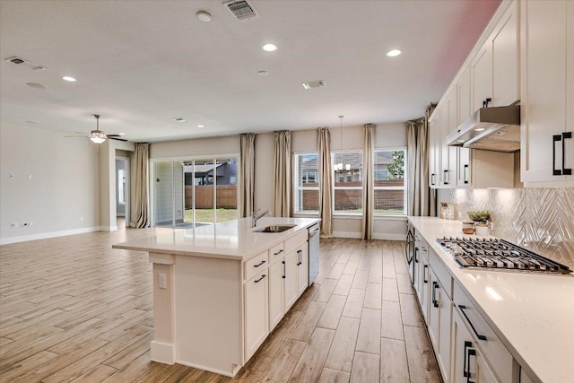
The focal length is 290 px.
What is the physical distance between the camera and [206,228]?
10.5 ft

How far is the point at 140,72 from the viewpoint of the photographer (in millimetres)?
3887

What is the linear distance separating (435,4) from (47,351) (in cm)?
442

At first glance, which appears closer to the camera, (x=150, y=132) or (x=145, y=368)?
(x=145, y=368)

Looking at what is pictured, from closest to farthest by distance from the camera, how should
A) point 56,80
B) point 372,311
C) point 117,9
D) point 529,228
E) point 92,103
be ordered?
point 529,228
point 117,9
point 372,311
point 56,80
point 92,103

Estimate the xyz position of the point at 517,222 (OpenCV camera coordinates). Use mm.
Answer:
(1889, 257, 2344)

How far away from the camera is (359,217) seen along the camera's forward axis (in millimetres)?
7461

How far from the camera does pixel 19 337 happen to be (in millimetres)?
2617

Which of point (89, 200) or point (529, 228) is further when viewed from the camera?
point (89, 200)

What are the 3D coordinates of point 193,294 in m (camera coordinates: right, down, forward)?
(-0.70, 0.77, 2.14)

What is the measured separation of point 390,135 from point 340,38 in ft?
15.1

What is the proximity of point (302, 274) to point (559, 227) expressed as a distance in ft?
7.87

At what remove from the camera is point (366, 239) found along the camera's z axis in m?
7.21

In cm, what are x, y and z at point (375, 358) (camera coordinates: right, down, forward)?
(70, 133, 228)

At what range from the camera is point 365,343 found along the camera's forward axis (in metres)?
2.48

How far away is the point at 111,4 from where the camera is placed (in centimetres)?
245

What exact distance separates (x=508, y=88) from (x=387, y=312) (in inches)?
93.0

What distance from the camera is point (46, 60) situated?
3504mm

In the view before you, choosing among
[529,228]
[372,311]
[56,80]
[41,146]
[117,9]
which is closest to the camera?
[529,228]

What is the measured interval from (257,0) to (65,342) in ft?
11.2

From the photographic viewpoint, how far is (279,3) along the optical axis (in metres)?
2.46

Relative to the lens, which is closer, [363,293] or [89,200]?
[363,293]

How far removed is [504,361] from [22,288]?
17.3 feet
